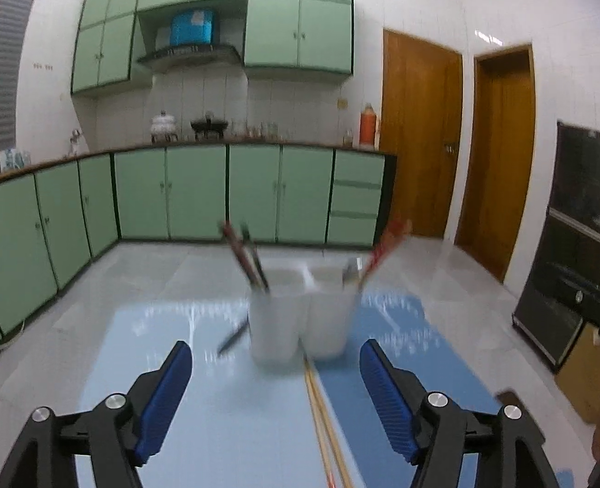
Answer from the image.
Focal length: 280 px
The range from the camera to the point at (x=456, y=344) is 1198 millimeters.
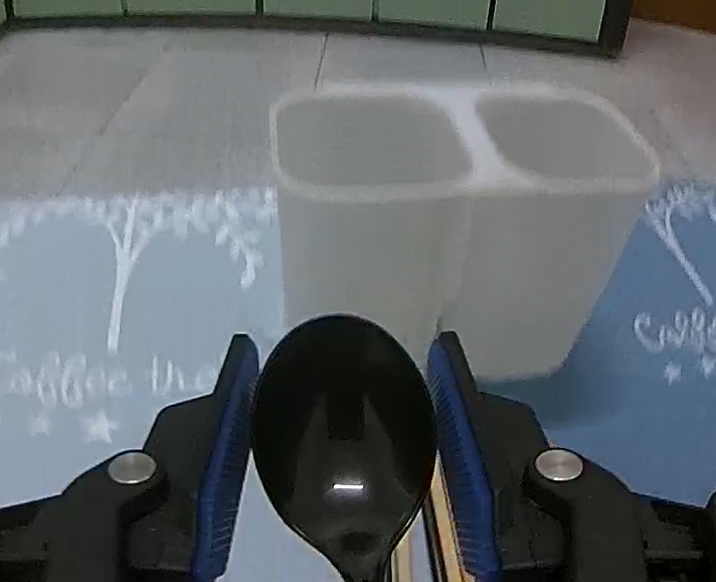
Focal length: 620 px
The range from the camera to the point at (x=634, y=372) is 305 millimeters.
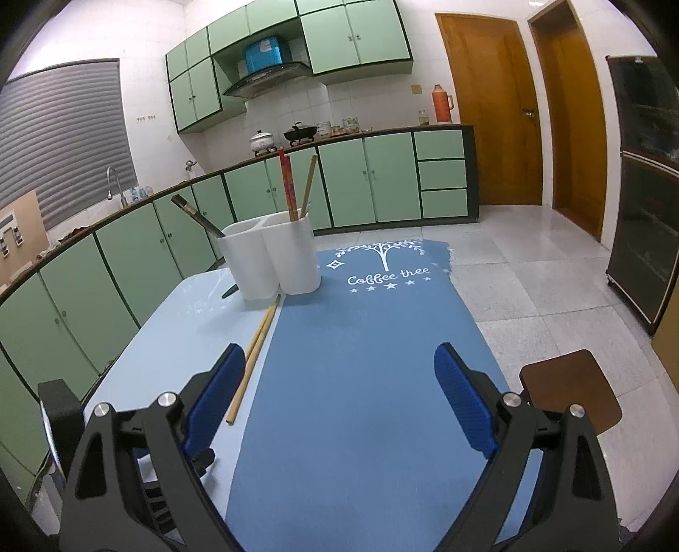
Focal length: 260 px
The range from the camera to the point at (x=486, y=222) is 1850 millimeters.
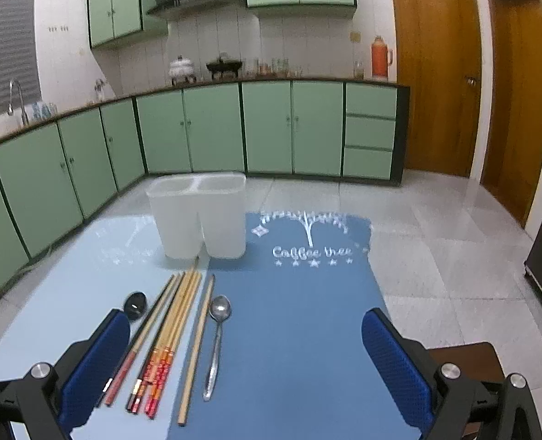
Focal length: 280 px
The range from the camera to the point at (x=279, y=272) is 426 millimeters.
